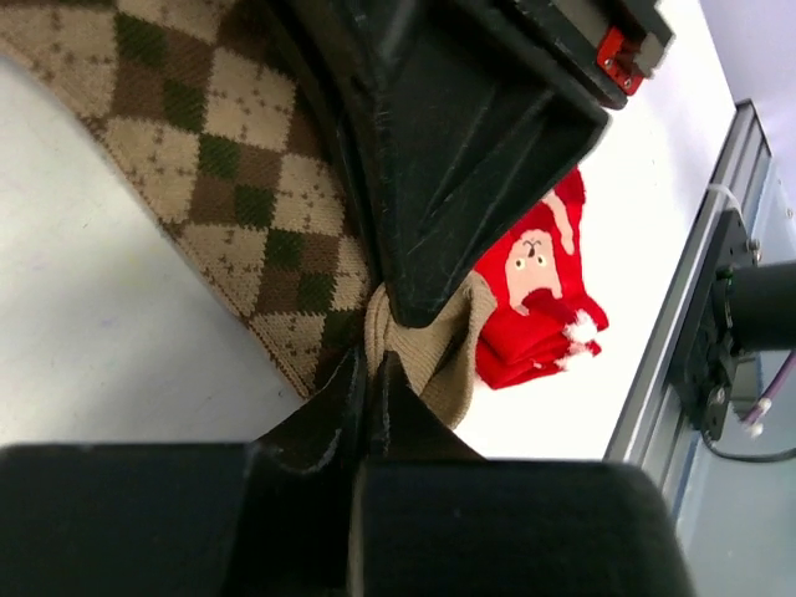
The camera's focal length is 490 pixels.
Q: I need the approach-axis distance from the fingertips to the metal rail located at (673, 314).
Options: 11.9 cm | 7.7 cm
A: 11.9 cm
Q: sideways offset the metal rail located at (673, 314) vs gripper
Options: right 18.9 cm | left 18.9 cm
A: right 18.9 cm
